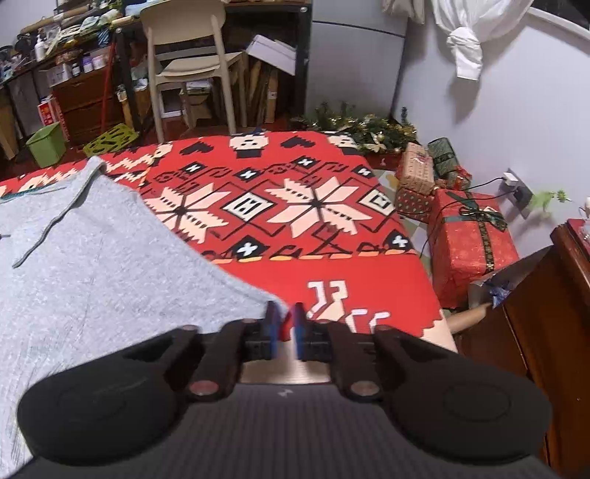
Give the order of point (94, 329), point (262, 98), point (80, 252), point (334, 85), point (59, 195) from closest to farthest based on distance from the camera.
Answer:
1. point (94, 329)
2. point (80, 252)
3. point (59, 195)
4. point (334, 85)
5. point (262, 98)

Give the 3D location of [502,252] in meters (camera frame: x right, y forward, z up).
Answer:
(0.572, 0.551, -0.029)

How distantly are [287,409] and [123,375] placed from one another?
4.0 centimetres

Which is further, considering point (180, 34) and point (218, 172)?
point (180, 34)

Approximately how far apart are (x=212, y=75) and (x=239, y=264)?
1011 millimetres

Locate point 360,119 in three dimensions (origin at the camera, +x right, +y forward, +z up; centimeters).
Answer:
(38.0, 124.5, 61.7)

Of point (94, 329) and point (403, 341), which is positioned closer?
point (403, 341)

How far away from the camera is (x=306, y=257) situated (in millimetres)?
207

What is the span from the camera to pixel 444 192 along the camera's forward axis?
775mm

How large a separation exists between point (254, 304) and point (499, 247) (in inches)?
27.91

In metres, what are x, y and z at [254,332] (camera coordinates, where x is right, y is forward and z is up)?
(-0.010, 0.093, -0.032)

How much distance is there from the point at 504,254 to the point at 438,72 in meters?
0.919

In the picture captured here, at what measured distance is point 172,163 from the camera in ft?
0.986

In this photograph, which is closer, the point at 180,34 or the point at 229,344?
the point at 229,344

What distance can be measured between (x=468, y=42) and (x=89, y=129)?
200.7cm

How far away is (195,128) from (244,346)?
153.4 centimetres

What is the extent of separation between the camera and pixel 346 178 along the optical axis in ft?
0.913

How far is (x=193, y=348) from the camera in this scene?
76 mm

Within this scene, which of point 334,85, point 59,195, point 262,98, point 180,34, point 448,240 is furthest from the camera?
point 262,98

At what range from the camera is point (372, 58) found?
1.107m

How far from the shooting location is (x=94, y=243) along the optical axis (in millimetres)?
205

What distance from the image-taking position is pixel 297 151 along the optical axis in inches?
12.46

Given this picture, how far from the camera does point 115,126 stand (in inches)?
51.76
